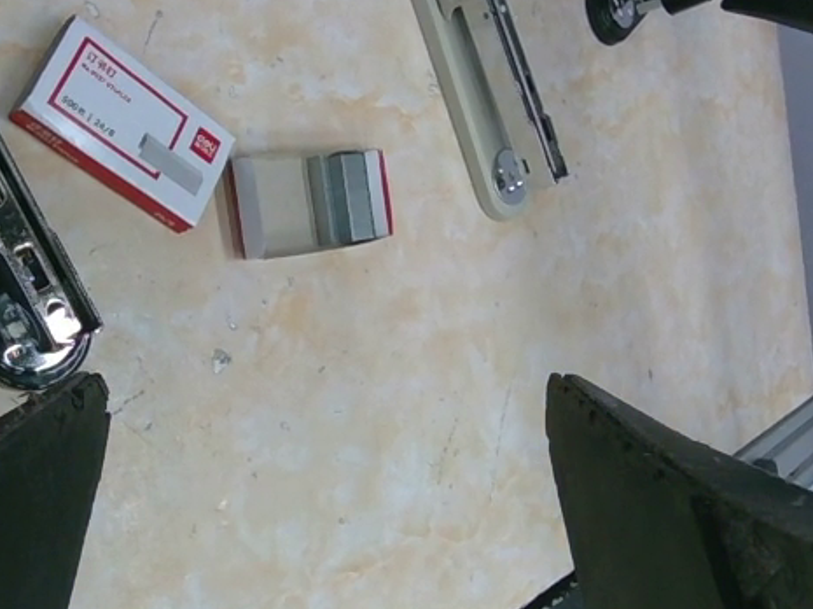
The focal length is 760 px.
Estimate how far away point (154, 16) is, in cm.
26.9
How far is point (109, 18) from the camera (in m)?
0.258
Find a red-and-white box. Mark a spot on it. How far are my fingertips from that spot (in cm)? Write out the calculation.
Where the fingertips would meet: pixel (325, 394), depth ≈ 14.9 cm
Red-and-white box: pixel (104, 112), depth ≈ 24.2 cm
Forward = object depth − fingertip depth = 24.2 − 14.9 = 9.3 cm
Right of the fingertips ≈ -7.1 cm
Down from the fingertips ≈ -7.8 cm
Distance = √(forward² + right² + down²) = √(9.3² + (-7.1)² + (-7.8)²) = 14.1 cm
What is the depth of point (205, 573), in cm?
27.3
